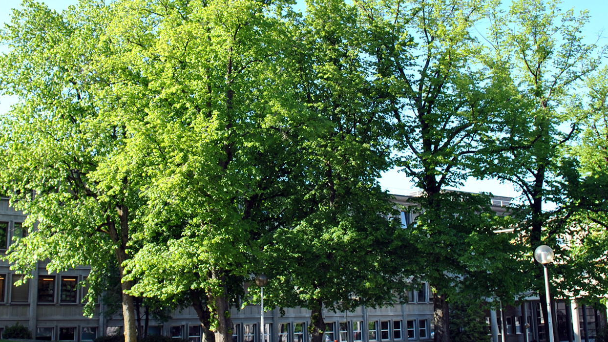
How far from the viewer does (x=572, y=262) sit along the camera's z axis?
105 feet

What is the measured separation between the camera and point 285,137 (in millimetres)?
25548

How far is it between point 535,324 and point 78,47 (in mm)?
53174

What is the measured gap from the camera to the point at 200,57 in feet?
78.6

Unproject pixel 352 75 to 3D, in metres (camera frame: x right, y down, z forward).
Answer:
(1.98, -3.95, 28.23)

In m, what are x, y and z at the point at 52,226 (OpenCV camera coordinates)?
(-10.54, 2.33, 27.71)

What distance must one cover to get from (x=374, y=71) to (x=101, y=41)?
38.9 feet

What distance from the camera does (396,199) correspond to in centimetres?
5405

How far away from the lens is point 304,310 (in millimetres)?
51796

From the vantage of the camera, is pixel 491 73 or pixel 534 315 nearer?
pixel 491 73

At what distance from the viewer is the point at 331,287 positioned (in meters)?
26.7

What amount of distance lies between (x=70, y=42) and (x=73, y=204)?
22.7ft

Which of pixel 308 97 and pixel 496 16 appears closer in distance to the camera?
pixel 308 97

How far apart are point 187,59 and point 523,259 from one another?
1572 cm

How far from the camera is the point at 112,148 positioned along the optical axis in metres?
26.5

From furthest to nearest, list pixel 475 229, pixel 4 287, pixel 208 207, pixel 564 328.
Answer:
pixel 564 328 → pixel 4 287 → pixel 475 229 → pixel 208 207

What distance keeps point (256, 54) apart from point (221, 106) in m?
2.35

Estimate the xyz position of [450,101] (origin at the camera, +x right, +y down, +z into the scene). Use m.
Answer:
(6.04, -2.90, 28.75)

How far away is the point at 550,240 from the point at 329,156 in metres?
12.6

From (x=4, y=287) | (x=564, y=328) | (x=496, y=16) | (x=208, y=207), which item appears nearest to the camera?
(x=208, y=207)

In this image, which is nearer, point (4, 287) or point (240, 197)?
point (240, 197)

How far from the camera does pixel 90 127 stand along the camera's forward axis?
85.9 feet

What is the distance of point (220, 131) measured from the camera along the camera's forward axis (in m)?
23.4
